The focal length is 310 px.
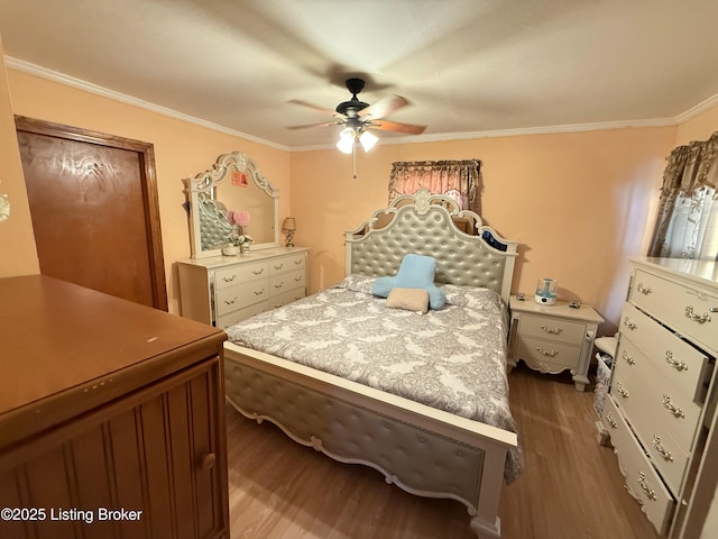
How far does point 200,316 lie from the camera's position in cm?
298

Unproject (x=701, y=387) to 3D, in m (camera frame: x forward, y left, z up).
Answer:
(1.23, -1.38, -0.48)

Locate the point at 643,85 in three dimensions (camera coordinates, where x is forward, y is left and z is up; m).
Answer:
(1.93, -1.80, 1.16)

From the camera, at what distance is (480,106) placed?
2383 millimetres

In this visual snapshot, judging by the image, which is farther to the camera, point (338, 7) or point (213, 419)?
point (338, 7)

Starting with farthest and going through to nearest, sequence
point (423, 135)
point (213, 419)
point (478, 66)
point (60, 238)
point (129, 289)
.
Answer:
point (423, 135) → point (129, 289) → point (60, 238) → point (478, 66) → point (213, 419)

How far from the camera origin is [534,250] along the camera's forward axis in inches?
121

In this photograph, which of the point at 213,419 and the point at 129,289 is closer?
the point at 213,419

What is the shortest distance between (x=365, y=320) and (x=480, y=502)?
1.32m

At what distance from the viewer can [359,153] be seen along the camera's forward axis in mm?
3729

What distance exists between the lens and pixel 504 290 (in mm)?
3100

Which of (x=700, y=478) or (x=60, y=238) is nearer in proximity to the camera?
(x=700, y=478)

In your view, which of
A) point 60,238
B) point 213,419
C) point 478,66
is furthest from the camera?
point 60,238

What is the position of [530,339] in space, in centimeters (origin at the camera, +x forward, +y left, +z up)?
(278, -156, -64)

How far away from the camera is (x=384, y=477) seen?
174 centimetres

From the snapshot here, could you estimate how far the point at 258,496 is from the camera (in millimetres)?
1600

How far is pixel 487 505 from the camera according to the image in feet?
4.43

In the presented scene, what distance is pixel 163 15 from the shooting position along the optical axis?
1.40 meters

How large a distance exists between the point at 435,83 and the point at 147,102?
2.34 m

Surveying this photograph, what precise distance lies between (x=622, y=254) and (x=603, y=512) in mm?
2162

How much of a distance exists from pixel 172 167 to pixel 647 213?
4.27 meters

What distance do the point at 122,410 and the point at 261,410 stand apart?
5.28 feet

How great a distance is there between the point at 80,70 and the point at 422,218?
2923mm
